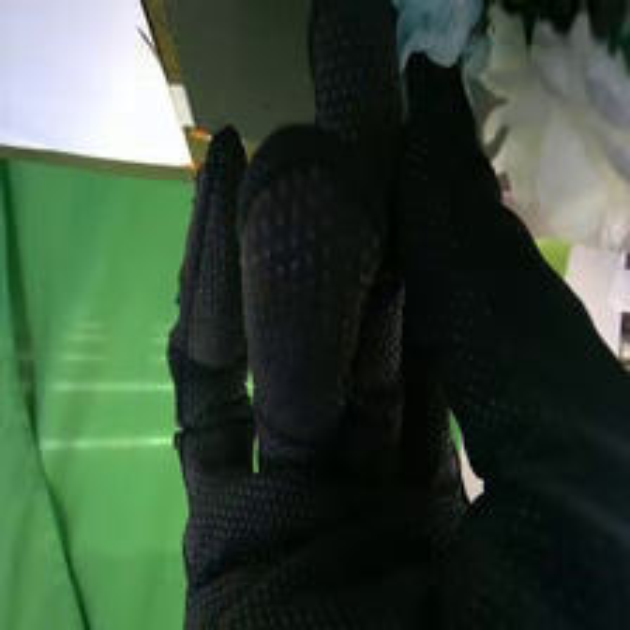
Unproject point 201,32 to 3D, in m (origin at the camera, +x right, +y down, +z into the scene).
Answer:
(-0.046, -0.062, 0.125)

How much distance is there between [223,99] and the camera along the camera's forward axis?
167mm

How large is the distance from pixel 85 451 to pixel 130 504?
0.178 metres

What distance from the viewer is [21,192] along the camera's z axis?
3.227ft

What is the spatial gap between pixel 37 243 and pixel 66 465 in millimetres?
416

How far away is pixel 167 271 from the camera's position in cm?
111.2

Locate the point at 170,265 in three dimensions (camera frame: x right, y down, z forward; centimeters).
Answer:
(-52.1, -9.4, 111.4)

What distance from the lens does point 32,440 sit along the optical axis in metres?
1.012

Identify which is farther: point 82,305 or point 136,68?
point 82,305

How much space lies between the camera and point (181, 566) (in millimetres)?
1184

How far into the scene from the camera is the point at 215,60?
139 millimetres

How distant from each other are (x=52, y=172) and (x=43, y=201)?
57 mm

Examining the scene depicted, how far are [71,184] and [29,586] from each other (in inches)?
29.54

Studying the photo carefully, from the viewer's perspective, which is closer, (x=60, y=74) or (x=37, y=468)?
(x=60, y=74)

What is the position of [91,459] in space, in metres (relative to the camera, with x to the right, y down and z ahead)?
(-0.769, 0.280, 1.068)

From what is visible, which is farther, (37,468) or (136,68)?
(37,468)

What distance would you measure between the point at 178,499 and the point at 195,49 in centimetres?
121.7

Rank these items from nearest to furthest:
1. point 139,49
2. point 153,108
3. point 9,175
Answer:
point 139,49 < point 153,108 < point 9,175

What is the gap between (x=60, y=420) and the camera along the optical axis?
1.035 metres

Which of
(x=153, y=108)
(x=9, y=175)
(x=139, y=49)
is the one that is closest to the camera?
(x=139, y=49)

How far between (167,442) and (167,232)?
42.4 centimetres

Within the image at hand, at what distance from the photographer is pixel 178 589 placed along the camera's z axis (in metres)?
1.185

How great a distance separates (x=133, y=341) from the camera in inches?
42.88
